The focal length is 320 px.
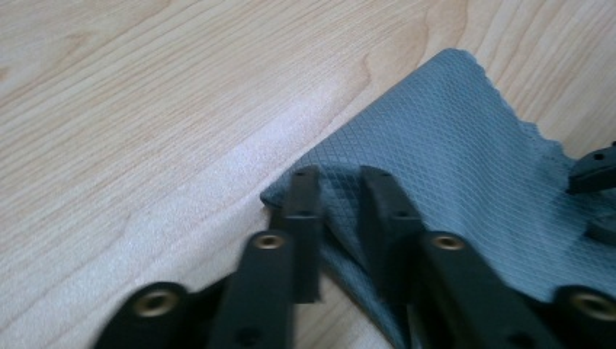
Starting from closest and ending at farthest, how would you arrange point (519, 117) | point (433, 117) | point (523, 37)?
point (433, 117)
point (519, 117)
point (523, 37)

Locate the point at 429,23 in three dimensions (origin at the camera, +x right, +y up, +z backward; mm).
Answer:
(69, 86, -179)

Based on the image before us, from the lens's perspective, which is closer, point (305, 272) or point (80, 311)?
point (305, 272)

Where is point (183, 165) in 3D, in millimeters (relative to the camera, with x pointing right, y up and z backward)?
(-50, 4, -128)

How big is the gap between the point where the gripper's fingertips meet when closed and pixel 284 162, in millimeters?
31

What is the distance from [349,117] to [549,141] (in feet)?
0.304

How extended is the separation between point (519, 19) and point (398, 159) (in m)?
0.154

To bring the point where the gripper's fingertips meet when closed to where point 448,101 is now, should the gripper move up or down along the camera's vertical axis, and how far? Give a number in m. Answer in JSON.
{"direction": "up", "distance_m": 0.038}

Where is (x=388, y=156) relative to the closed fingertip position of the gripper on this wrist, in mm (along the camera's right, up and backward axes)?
(18, 14, 6)

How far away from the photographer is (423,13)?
0.182 metres

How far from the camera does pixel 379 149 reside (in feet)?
0.358

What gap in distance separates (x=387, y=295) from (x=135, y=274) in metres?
0.086

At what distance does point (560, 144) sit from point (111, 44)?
0.215m

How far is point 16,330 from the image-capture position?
0.325 feet

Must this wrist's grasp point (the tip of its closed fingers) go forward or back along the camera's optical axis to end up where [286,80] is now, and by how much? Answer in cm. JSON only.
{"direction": "forward", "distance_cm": 3.7}

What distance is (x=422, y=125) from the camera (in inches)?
4.68

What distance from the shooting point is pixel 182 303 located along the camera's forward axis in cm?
5.9

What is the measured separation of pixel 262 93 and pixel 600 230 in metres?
0.135

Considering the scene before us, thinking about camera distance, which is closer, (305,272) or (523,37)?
(305,272)

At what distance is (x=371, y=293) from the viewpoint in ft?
0.330

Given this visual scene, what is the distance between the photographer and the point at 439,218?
3.98 inches

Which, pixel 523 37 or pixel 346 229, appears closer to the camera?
pixel 346 229

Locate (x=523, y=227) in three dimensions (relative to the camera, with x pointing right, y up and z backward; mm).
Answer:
(79, -19, -115)

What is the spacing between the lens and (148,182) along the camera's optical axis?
0.404 ft

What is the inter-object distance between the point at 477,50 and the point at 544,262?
0.120m

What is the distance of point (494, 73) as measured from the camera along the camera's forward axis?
0.553 feet

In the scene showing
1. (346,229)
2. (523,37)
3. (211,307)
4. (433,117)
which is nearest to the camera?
(211,307)
